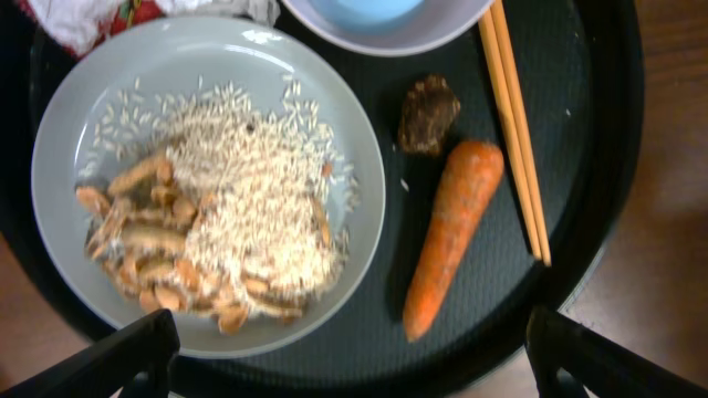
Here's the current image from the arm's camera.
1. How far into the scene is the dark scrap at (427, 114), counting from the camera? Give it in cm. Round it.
19
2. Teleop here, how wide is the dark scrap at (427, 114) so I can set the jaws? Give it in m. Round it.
0.03
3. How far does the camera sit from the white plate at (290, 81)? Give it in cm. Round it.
20
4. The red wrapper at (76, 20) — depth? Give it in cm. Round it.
18
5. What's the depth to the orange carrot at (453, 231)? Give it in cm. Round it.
20
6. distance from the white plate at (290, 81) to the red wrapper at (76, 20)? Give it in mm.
110
